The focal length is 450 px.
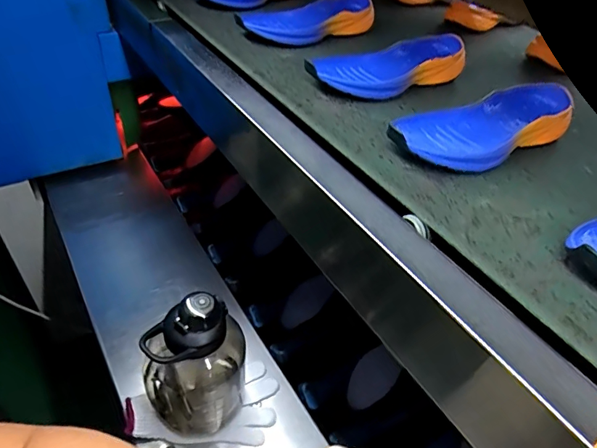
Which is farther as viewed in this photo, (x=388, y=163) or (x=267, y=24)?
(x=267, y=24)

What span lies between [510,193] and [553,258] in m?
0.089

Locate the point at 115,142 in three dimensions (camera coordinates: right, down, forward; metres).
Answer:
(-0.452, -0.201, 1.101)

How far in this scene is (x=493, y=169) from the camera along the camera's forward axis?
47.1cm

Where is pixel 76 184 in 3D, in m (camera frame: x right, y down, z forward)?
(-0.524, -0.093, 1.051)

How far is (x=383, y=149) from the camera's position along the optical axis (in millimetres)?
485

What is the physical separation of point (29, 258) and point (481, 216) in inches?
45.50

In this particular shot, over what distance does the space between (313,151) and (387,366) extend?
449mm

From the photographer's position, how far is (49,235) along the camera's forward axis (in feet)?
3.759

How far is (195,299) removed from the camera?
0.551 m

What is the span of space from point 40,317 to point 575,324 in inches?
49.13

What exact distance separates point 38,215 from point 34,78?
38.4cm

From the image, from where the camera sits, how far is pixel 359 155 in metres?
0.475

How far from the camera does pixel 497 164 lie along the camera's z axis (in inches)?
18.69

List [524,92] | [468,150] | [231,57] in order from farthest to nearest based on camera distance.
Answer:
1. [231,57]
2. [524,92]
3. [468,150]

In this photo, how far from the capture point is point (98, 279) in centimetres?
85.5

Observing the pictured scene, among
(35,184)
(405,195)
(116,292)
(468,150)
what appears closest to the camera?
(405,195)

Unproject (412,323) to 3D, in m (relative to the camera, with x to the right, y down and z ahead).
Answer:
(0.174, 0.151, 0.677)

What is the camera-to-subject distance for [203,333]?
539mm

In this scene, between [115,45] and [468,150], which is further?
[115,45]

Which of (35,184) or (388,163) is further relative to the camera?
(35,184)

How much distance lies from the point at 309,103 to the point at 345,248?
0.691 feet

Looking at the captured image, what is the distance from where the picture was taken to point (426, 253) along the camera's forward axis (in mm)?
364
